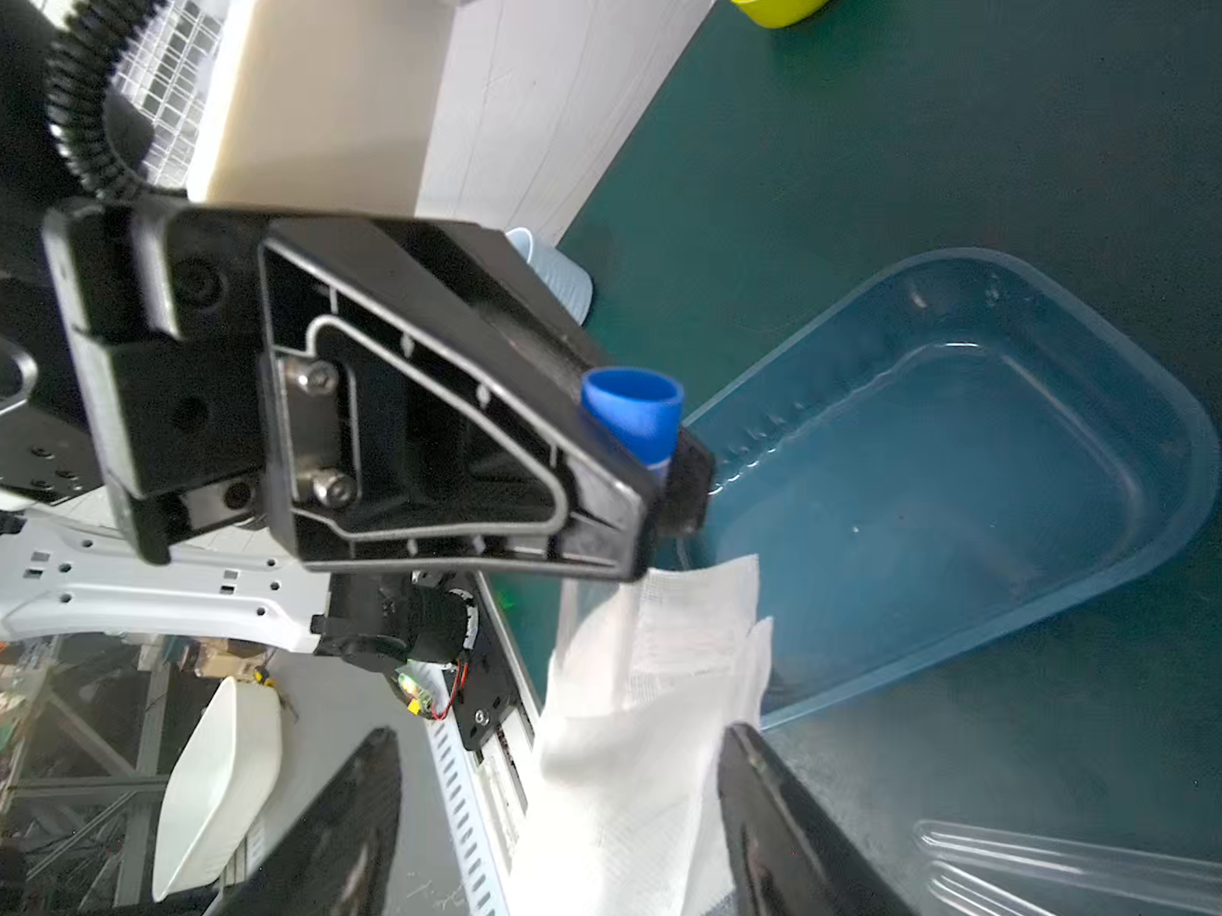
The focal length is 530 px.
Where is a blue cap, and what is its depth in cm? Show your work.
Position in the image: (634, 400)
Opposite edges: (582, 404), (680, 425)
Apparent size = √((680 - 582)² + (425 - 404)²) = 100 px
Physical size ≈ 1.6 cm
Depth = focal length · physical size / apparent size = 530 · 1.6 / 100 = 8.5 cm
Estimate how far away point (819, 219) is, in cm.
39.5
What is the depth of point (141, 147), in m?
0.14
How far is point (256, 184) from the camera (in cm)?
10.3
